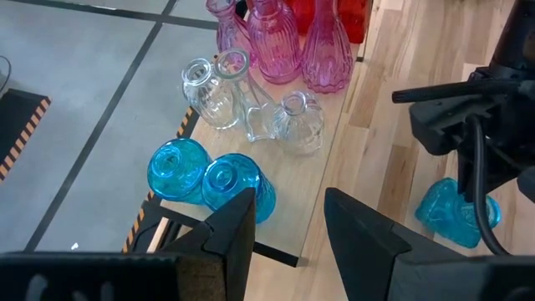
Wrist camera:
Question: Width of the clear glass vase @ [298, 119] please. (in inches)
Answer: 2

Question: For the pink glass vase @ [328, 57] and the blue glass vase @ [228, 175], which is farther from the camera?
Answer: pink glass vase

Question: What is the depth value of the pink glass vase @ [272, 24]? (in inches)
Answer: 12

